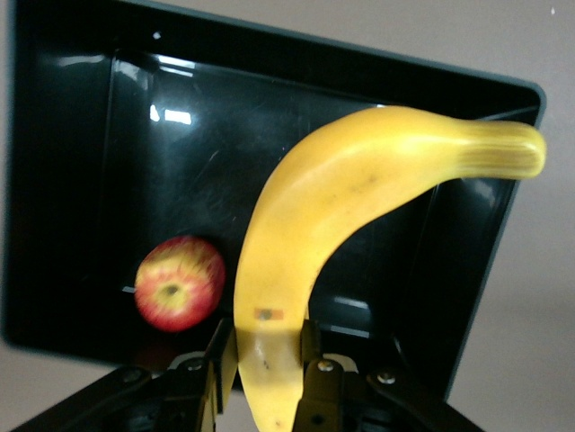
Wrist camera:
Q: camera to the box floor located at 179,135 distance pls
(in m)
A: 0.310 metres, roughly.
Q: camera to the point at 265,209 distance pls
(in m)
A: 0.125 metres, roughly.
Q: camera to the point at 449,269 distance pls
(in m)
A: 0.279 metres, roughly.
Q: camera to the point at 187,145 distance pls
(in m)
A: 0.312 metres, roughly.
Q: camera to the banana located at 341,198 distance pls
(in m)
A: 0.118 metres, roughly.
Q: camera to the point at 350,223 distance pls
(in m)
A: 0.121 metres, roughly.
